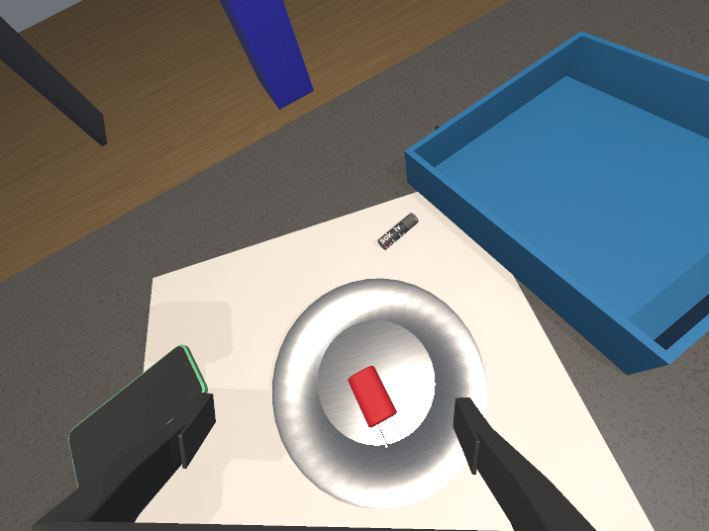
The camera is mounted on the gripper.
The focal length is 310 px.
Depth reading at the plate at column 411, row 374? 11.1 inches
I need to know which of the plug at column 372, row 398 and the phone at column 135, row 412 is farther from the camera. The phone
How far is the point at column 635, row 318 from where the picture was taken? 10.5 inches
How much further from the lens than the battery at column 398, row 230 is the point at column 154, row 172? 46.7 inches
